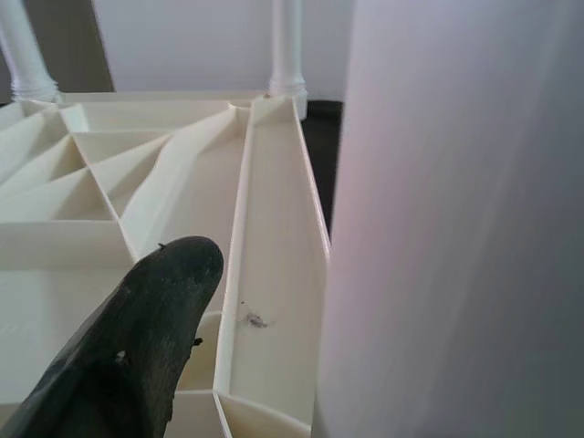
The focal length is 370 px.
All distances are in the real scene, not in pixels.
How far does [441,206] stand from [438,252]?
0.02 meters

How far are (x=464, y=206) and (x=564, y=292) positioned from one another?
0.105 ft

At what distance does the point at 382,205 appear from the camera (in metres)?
0.08

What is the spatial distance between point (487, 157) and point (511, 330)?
0.149 ft

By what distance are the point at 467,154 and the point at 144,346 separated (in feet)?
0.23

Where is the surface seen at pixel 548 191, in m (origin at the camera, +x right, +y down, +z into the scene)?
(0.038, -0.003, 0.055)

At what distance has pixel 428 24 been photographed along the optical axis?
88 millimetres

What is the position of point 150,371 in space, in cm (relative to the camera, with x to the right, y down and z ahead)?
(-2.4, 2.7, 6.3)

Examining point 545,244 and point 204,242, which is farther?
point 204,242

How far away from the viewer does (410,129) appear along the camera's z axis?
71 mm

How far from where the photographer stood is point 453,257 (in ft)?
0.32

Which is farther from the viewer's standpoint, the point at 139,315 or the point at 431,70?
the point at 431,70

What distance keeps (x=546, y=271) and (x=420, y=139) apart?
0.05m

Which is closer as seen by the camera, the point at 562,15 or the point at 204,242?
the point at 562,15

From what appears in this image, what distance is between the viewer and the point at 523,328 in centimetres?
8.5

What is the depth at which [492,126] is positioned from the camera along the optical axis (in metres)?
0.07

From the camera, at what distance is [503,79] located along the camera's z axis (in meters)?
0.07

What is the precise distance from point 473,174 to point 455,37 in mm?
32

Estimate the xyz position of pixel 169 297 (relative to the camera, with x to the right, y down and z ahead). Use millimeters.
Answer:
(-24, 16, 72)

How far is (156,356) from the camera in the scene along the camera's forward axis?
0.07 metres

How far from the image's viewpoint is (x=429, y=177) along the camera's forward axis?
0.07 metres
